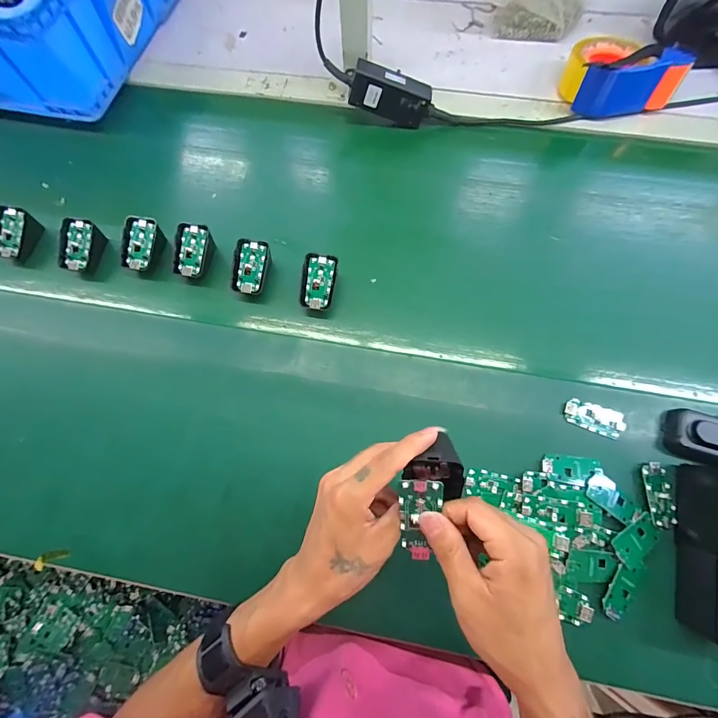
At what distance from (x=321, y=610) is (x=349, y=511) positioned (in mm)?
76

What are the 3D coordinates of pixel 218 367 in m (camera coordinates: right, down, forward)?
(-0.179, 0.011, 0.458)

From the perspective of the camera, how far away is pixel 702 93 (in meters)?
0.575

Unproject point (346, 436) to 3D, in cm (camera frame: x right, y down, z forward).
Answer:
(-1.5, 8.9, 41.4)

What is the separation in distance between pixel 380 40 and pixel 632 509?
79.8cm

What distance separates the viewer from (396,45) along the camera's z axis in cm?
62.8

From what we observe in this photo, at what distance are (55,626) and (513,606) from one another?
2.711 ft

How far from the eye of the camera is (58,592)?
661 millimetres

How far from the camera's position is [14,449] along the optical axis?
1.361ft

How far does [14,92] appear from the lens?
0.559m

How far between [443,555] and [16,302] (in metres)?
0.603

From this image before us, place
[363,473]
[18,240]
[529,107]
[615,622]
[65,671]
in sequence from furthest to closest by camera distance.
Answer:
1. [65,671]
2. [529,107]
3. [18,240]
4. [615,622]
5. [363,473]

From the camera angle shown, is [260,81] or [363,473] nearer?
[363,473]

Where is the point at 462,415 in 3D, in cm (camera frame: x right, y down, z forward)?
(11.9, 6.5, 41.4)

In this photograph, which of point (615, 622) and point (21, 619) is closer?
point (615, 622)

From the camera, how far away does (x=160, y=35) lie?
2.174ft

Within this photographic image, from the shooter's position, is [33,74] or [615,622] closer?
[615,622]

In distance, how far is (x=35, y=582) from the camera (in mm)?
671

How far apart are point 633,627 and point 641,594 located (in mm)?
32

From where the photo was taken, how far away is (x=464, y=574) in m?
0.238

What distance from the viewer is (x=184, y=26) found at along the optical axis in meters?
0.662

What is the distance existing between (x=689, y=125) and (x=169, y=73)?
851mm

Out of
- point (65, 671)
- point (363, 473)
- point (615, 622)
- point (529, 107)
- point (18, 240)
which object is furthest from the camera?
point (65, 671)
